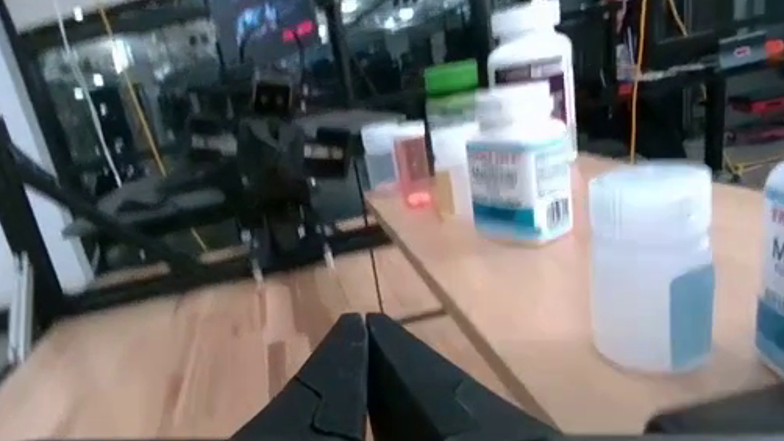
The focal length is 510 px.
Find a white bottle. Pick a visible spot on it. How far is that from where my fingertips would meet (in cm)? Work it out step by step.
Where the fingertips would meet: pixel (371, 335), depth ≈ 10.9 cm
White bottle: pixel (533, 55), depth ≈ 41.2 cm
Ahead = object depth − fingertip depth = 41.2 − 10.9 = 30.3 cm
Right of the fingertips ≈ 16.2 cm
Down from the fingertips ≈ -17.6 cm
Straight-line distance = √(ahead² + right² + down²) = √(30.3² + 16.2² + (-17.6)²) = 38.6 cm
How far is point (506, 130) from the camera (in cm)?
27.4
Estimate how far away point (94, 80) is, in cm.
369.4
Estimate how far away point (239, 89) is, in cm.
57.5
